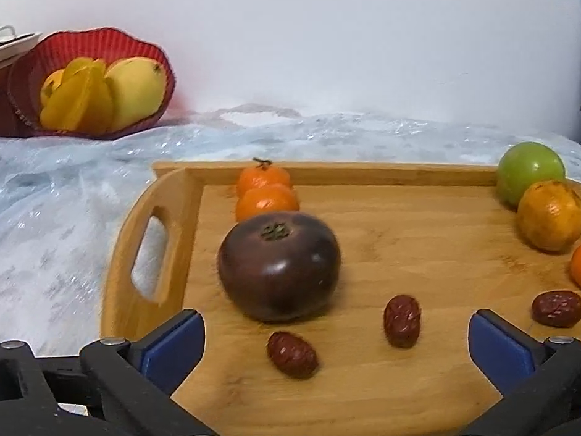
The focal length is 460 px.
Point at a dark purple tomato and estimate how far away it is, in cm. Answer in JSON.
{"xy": [278, 263], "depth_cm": 21.8}
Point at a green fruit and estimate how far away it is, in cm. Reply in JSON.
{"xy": [528, 163], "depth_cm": 34.4}
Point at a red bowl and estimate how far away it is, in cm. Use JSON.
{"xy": [100, 43], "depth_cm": 54.1}
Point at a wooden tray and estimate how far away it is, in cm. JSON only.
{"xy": [429, 233], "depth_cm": 32.8}
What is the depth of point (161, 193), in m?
0.291
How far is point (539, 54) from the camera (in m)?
0.720
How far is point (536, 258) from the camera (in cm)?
30.7
